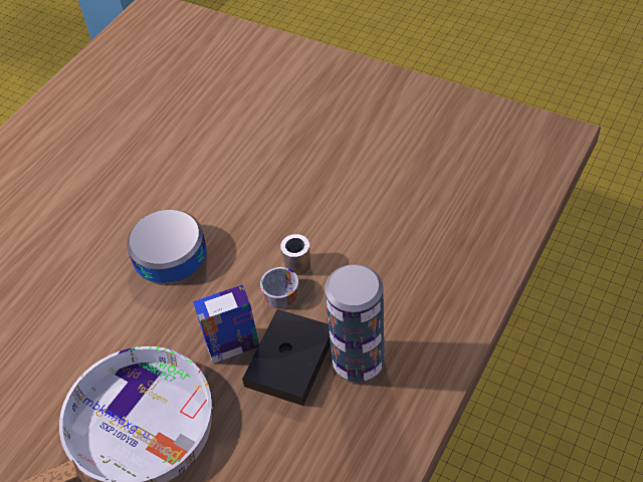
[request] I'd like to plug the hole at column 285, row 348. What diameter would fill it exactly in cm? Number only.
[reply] 1.4
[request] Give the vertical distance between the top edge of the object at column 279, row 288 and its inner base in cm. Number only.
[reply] 2.0
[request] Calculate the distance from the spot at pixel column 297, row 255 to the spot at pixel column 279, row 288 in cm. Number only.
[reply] 4.4
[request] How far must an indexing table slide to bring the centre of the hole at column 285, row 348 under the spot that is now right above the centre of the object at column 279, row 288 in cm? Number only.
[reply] 8.0
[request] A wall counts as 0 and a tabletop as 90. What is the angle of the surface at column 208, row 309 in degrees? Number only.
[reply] 90
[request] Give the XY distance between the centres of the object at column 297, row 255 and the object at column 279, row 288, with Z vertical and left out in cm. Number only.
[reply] 4.3
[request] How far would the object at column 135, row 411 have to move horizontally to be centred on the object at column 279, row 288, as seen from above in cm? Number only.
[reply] 20.2
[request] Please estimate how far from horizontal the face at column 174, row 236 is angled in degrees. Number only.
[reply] 0
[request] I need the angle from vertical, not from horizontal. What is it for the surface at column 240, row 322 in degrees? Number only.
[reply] 0
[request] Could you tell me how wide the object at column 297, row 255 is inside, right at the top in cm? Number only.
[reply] 2.1
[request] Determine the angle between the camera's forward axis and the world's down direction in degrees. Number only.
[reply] 39
